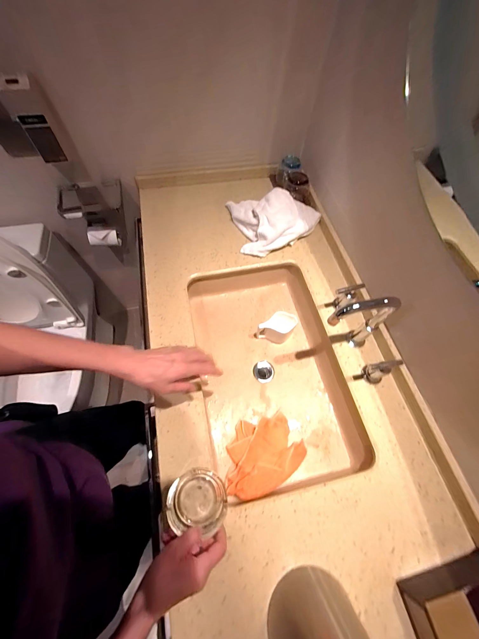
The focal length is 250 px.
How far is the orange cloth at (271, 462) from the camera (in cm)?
62.6
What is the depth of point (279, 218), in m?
0.780
